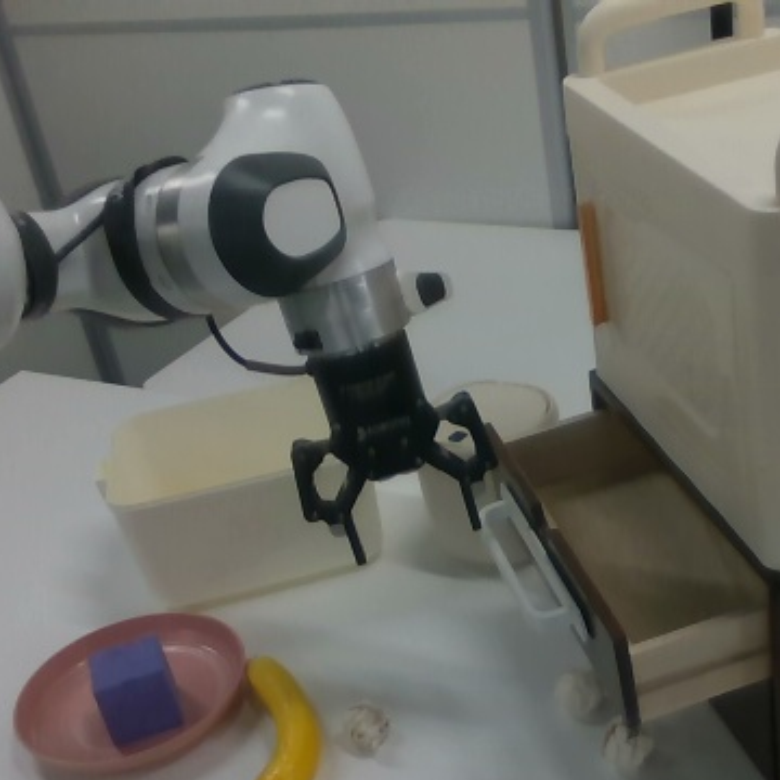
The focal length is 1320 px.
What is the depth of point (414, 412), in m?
0.971
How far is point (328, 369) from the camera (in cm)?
93.2
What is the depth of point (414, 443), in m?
0.970
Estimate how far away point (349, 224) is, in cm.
89.6
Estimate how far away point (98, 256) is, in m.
0.846
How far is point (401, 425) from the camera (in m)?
0.973
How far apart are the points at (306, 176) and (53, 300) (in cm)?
17.6
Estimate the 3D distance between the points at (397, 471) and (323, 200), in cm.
21.9
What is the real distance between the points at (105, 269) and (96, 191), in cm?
5.9
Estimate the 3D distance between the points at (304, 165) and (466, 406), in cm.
21.7
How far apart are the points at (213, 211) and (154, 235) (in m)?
0.049
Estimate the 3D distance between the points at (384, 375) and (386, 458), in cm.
7.1
